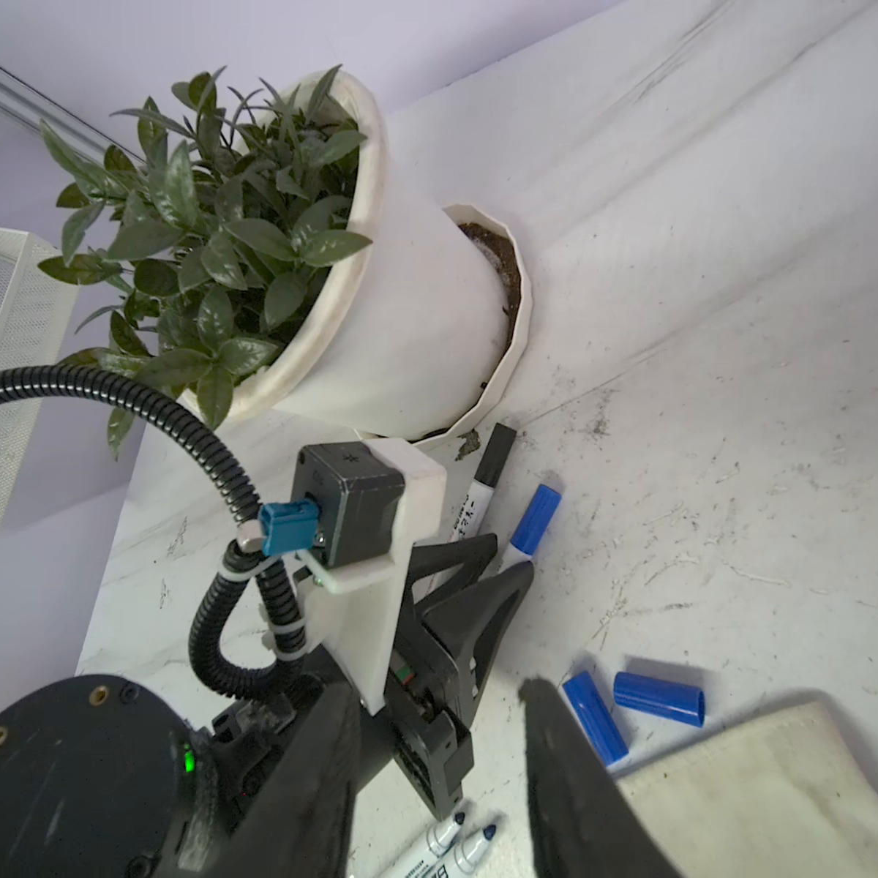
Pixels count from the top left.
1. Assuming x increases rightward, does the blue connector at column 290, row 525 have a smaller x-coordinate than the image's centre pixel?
yes
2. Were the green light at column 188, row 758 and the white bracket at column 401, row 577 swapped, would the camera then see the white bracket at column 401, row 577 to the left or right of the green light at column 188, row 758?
left
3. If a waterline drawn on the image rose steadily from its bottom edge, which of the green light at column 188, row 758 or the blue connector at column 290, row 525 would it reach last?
the blue connector
